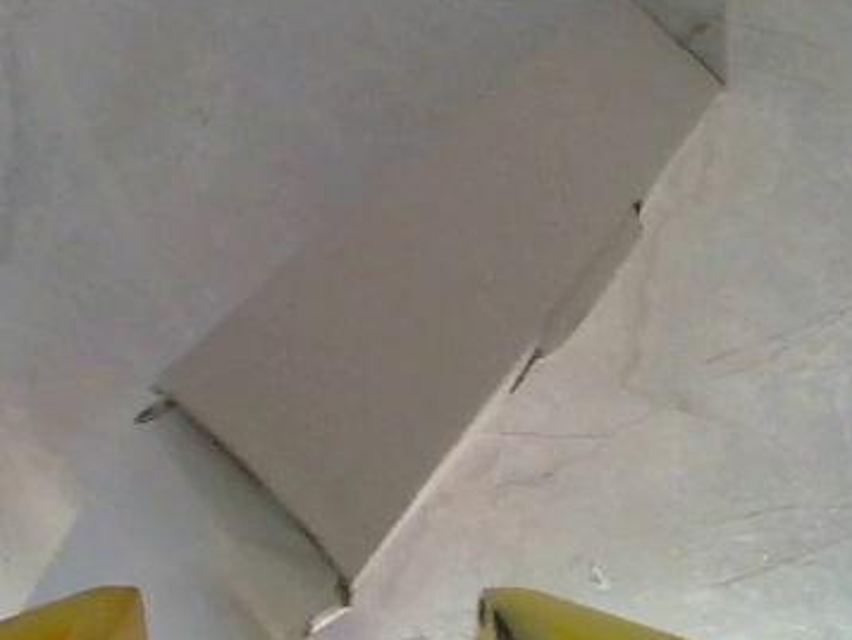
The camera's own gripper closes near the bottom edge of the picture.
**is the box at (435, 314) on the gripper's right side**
Yep

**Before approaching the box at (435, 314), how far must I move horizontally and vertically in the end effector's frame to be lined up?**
Right 1.5 centimeters, up 2.0 centimeters

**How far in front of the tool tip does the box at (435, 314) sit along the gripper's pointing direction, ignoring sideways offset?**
3.0 centimeters

